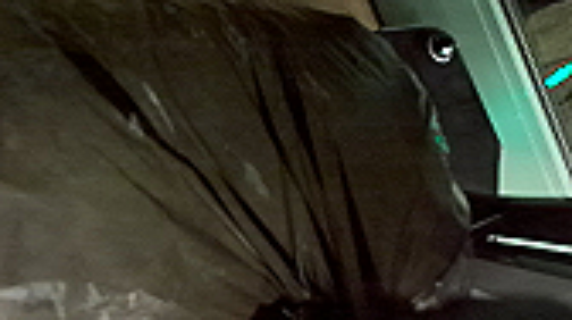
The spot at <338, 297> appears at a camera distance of 4.8 in.
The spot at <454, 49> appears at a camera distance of 21.9 in.
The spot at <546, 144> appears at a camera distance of 25.9 in.
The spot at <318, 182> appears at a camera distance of 5.2 in.
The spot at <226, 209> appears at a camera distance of 4.9 in.
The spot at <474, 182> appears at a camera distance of 21.3 in.
